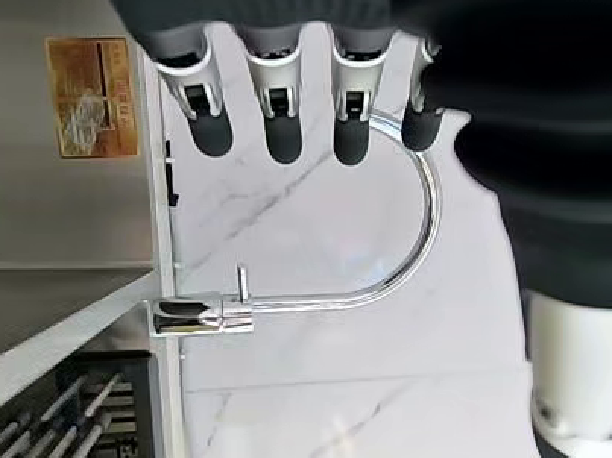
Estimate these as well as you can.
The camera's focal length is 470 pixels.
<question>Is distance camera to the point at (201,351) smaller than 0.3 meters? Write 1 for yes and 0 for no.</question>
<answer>0</answer>
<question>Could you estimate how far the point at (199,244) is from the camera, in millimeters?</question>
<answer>Approximately 604 millimeters.</answer>
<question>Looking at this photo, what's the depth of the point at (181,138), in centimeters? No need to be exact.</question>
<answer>The camera is 61 centimeters from the point at (181,138).</answer>
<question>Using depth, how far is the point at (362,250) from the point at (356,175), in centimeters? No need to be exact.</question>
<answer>Around 10 centimeters.</answer>
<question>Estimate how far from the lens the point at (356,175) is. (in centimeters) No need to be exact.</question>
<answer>That's 62 centimeters.</answer>
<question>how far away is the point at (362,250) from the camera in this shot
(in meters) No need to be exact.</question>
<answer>It's about 0.62 meters away.</answer>
